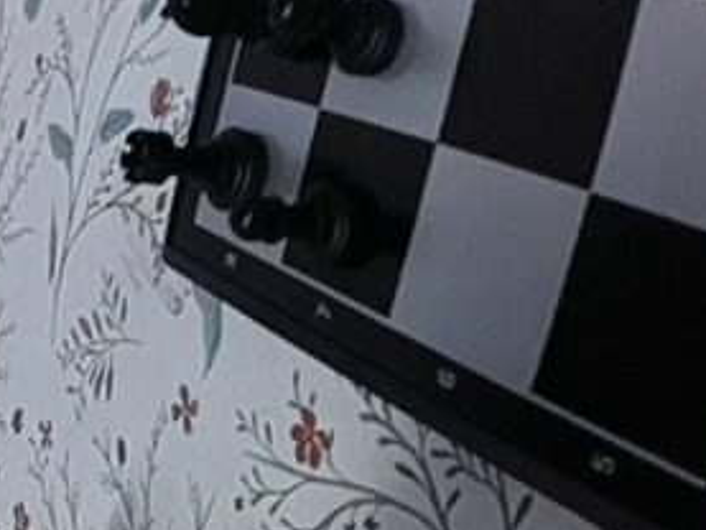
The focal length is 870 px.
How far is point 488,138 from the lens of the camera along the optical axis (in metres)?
0.137

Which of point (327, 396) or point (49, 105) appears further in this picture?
point (49, 105)

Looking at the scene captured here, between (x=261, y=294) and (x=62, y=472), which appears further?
(x=62, y=472)

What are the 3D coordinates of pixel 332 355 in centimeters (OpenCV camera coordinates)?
(-0.4, 1.7, 16.1)

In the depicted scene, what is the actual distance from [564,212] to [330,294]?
5.2 cm

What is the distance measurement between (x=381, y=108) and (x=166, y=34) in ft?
0.366

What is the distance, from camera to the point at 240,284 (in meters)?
0.182

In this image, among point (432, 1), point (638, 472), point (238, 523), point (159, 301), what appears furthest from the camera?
point (159, 301)

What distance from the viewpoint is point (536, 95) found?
0.428ft

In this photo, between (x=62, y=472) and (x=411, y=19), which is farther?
(x=62, y=472)

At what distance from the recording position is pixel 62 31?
296 millimetres

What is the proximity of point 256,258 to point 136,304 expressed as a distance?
79 millimetres

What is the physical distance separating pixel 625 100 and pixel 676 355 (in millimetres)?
37

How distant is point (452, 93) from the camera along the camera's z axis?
143mm

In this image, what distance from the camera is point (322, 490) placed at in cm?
18.5

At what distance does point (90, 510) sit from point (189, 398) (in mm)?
72

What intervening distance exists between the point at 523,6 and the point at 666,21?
0.085 feet

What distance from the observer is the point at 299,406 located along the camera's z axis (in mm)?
192

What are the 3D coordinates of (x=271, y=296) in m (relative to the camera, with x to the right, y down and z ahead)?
(-0.016, 0.006, 0.175)

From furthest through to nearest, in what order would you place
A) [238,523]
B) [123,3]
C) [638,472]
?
[123,3], [238,523], [638,472]

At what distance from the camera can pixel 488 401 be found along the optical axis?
135 millimetres

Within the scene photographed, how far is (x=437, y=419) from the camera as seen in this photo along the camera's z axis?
0.468 ft

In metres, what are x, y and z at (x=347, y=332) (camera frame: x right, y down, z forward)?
(-0.001, 0.012, 0.159)
